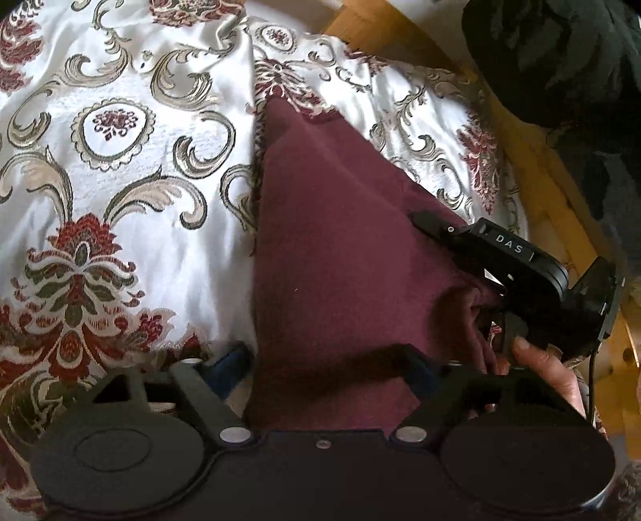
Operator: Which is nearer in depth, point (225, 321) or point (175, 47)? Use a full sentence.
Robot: Point (225, 321) and point (175, 47) differ in depth, and the closer of them is point (225, 321).
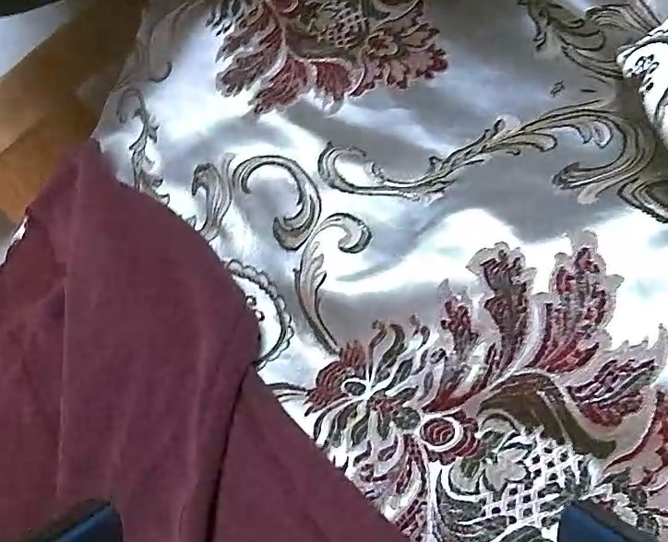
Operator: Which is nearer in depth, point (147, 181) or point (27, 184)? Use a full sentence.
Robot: Point (147, 181) and point (27, 184) differ in depth, and the closer of them is point (147, 181).
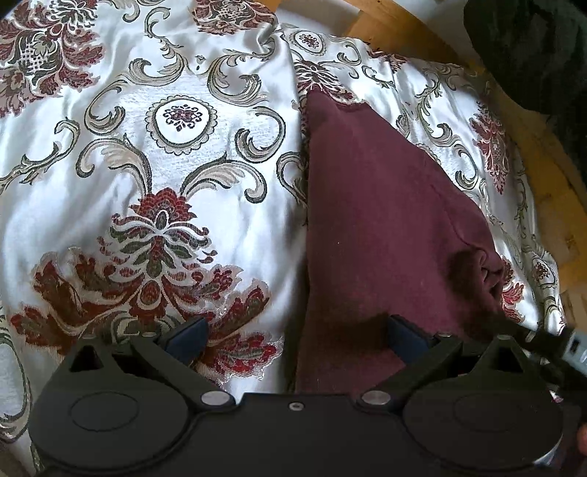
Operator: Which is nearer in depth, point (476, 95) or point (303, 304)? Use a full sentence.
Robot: Point (476, 95) and point (303, 304) differ in depth, and the closer of them is point (303, 304).
